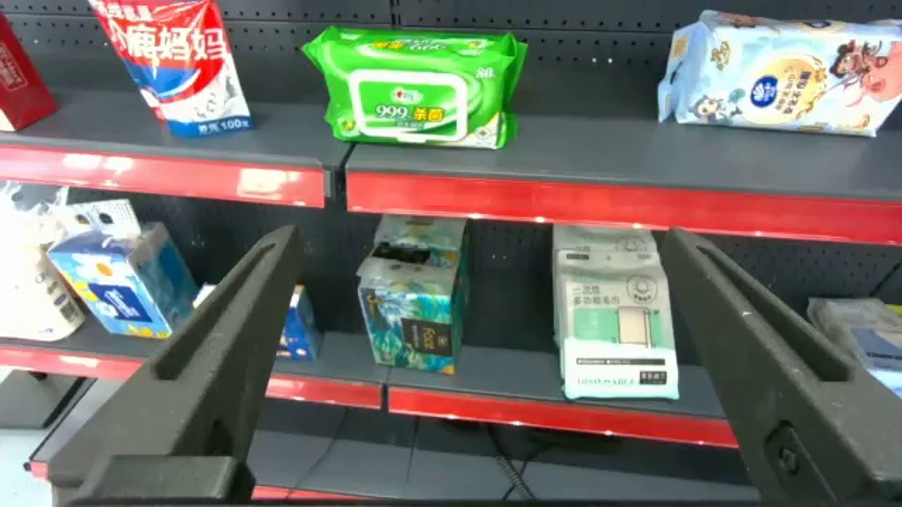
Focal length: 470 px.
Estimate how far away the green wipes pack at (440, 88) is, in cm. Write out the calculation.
Physical size ~ 18.0 cm
Endpoints: (327, 84), (512, 91)
Apparent size = sqrt((512 - 327)**2 + (91 - 84)**2) = 185 px
Distance from the camera = focal length * physical size / apparent size = 470 * 18.0 / 185 = 45.7 cm
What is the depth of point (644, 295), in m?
0.73
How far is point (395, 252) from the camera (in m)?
0.67
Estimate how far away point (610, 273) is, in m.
0.75
